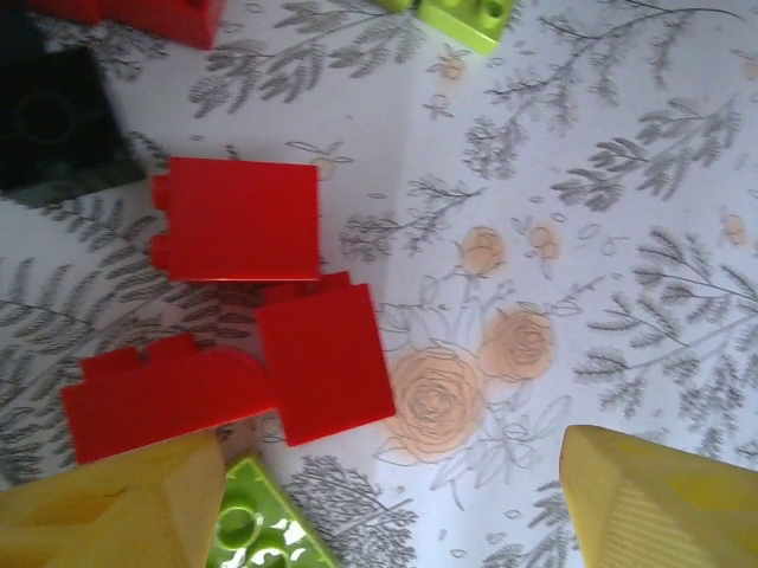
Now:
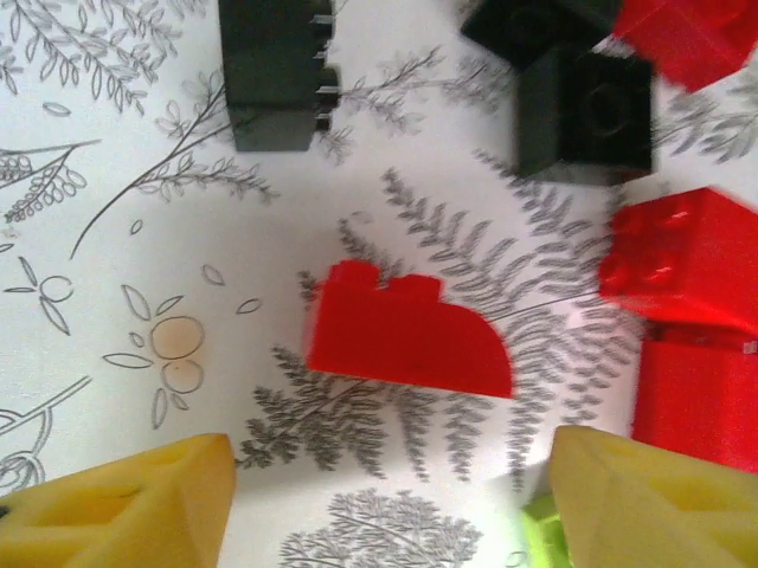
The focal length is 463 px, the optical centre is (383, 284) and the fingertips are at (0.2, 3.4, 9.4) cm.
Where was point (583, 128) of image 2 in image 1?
[27, 145]
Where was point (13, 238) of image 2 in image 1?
out of view
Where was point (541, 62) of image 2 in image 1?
out of view
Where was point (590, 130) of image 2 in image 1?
[35, 144]
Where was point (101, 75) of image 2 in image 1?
out of view
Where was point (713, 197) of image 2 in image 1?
[188, 164]
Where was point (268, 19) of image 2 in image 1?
out of view
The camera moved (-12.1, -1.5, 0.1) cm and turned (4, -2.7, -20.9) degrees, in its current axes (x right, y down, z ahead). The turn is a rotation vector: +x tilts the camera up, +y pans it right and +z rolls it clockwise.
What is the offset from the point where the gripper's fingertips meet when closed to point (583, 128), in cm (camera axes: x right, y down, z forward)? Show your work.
Same point in image 1: (27, 145)
Lens distortion: small
Without the rotation = (27, 145) rotated by (-4, 2.7, 20.9) degrees = (131, 76)
Parallax in x = 131 - 583 = -452 px
Pixels from centre = 131 - 383 = -252 px
Depth = (focal length * move right - pixels from centre * move ahead) / parallax = (463 * (-12.1) - (-252) * 0.1) / (-452) = (-5602.3 - (-25.2)) / (-452) = -5577.1 / (-452) = 12.3 cm
Right of the camera = (x - centre x) * depth / focal length = (583 - 383) * 12.3 / 463 = 5.3 cm
Down from the camera = (y - centre y) * depth / focal length = (128 - 284) * 12.3 / 463 = -4.1 cm
Offset = (right, down, depth) - fingertips = (5.3, -4.1, 12.3) - (0.2, 3.4, 9.4) = (5.1, -7.5, 2.9) cm
Between the fingers? no
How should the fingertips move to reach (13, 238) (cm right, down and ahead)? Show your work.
Same point in image 1: out of view, so can't triangulate
Depth: about 10.9 cm
Right of the camera = (x - centre x) * depth / focal length = (13 - 383) * 10.9 / 463 = -8.7 cm
Down from the camera = (y - centre y) * depth / focal length = (238 - 284) * 10.9 / 463 = -1.1 cm
Offset = (right, down, depth) - fingertips = (-8.7, -1.1, 10.9) - (0.2, 3.4, 9.4) = (-8.9, -4.5, 1.5) cm
Between the fingers? no
